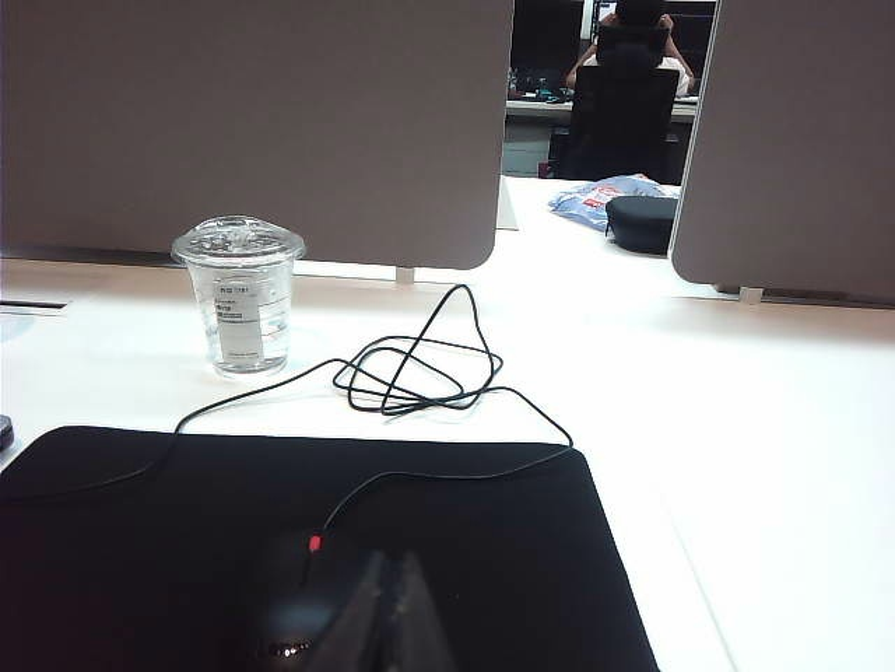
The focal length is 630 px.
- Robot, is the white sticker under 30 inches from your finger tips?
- Yes.
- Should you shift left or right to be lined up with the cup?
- Left.
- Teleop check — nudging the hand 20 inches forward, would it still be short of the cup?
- No.
